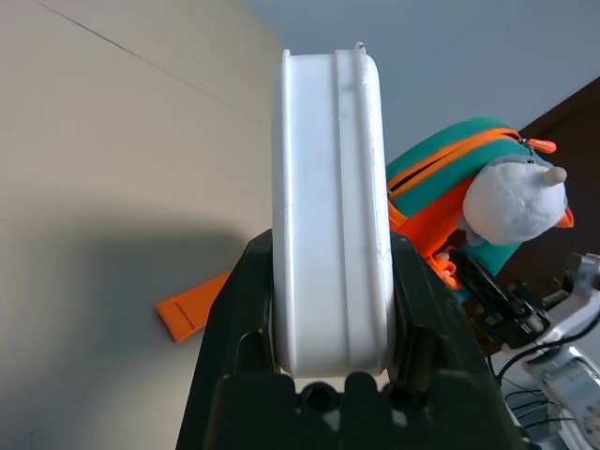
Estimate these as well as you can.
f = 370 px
measured distance the spot at (325, 284) to the case near (327, 187) (centimetres): 2.3
the case near (327, 187) depth estimate (centimetres): 9.1
farther one between the spot at (432, 162) and the spot at (326, 62): spot at (432, 162)
the spot at (333, 427) vs the spot at (325, 284) nearer: spot at (333, 427)
est. distance the spot at (326, 62) to the spot at (330, 138) (centimetres): 2.1
camera depth of the spot at (327, 310) (centimetres): 8.5
measured distance the spot at (333, 427) to the spot at (347, 243) (centimetres): 4.2
